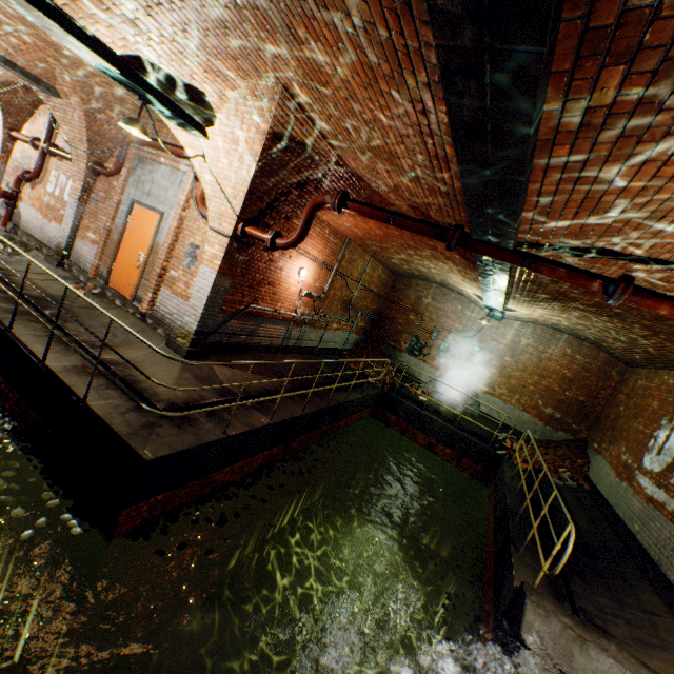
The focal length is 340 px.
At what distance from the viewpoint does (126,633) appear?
563cm

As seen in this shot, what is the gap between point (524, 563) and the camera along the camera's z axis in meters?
5.60

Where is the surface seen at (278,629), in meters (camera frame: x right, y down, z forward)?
(-1.39, 6.94, 8.01)

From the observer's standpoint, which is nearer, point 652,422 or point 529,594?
point 529,594

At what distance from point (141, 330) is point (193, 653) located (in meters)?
6.53

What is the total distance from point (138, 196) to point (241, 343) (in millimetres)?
4195

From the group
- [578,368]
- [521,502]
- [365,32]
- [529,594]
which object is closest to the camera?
[365,32]

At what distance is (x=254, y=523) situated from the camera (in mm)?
8234

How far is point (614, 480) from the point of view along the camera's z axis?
8891 mm

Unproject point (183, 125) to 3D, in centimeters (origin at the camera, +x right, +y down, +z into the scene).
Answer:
(-247, -340, 542)

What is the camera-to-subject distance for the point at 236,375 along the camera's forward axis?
7645mm

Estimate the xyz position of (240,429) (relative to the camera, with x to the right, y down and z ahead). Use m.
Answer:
(-1.68, 1.61, 5.89)

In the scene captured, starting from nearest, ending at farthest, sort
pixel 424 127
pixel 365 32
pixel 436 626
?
pixel 365 32 < pixel 424 127 < pixel 436 626

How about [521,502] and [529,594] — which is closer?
[529,594]

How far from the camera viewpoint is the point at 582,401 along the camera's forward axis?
40.6 feet

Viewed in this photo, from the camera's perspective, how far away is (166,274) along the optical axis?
7.50 metres

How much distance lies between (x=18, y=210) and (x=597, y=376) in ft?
66.2

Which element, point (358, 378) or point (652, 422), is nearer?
point (652, 422)

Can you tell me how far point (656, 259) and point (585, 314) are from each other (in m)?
4.90

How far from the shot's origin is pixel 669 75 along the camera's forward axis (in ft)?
5.57

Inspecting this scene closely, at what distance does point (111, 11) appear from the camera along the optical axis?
3508 millimetres

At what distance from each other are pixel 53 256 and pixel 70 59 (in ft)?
16.4

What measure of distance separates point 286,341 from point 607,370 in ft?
37.5
